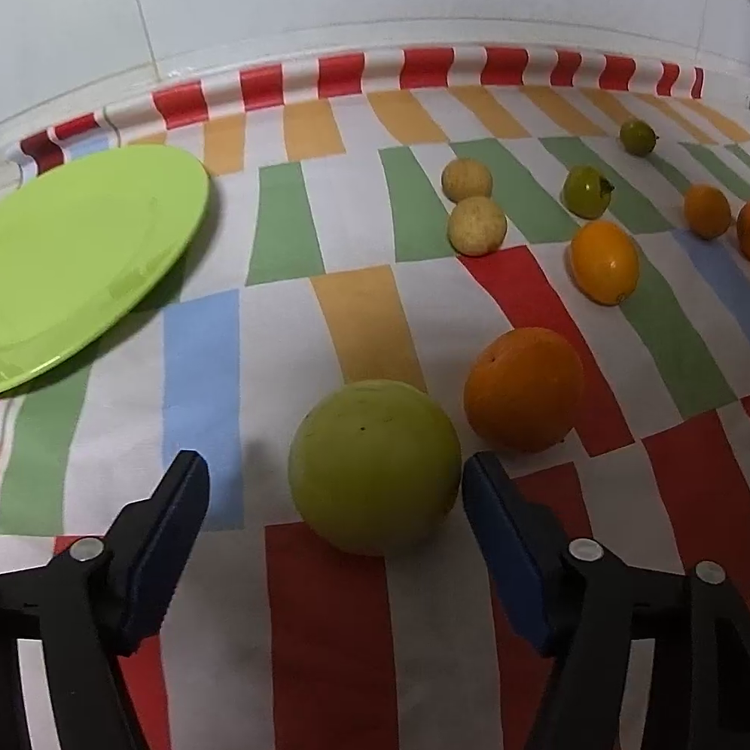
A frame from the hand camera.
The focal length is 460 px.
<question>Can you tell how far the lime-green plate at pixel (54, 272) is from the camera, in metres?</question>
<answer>0.234 metres.</answer>
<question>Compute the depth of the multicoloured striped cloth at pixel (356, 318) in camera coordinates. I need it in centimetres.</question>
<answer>19.1 centimetres.</answer>
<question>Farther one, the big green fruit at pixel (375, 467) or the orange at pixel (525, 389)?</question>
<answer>The orange.</answer>
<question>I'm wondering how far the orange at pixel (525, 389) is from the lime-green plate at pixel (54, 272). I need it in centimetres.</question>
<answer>25.1 centimetres.</answer>
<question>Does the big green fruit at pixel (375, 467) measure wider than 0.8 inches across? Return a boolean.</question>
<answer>True</answer>
